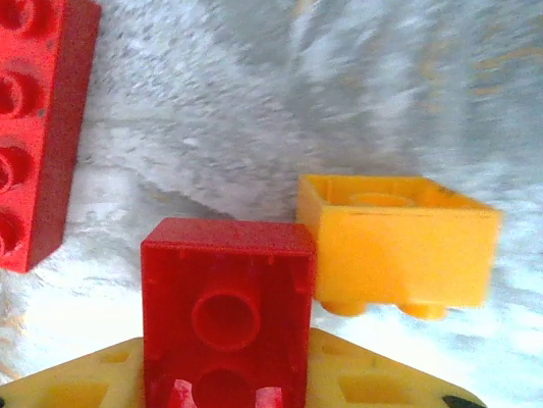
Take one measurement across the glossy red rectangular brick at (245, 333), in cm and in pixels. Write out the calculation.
Real span ~ 3.0 cm
Opposite edges: (145, 333), (307, 333)
Span in the image = 307 - 145 = 162 px
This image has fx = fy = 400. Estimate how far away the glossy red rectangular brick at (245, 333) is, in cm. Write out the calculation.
Depth = focal length * real span / span in the image = 400 * 3.0 / 162 = 7.4 cm
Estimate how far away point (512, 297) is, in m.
0.105
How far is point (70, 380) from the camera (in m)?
0.071
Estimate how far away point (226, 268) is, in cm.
7.1
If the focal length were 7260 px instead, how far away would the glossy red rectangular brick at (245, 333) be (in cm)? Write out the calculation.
Depth = focal length * real span / span in the image = 7260 * 3.0 / 162 = 134.4 cm
